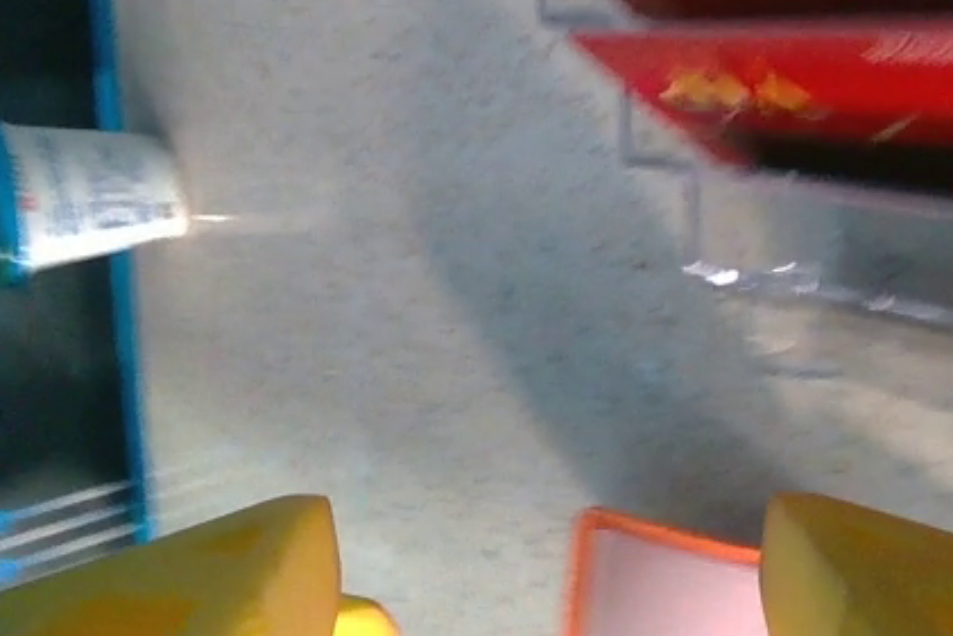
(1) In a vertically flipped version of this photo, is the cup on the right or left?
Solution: left
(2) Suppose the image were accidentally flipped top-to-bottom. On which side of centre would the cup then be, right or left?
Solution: left
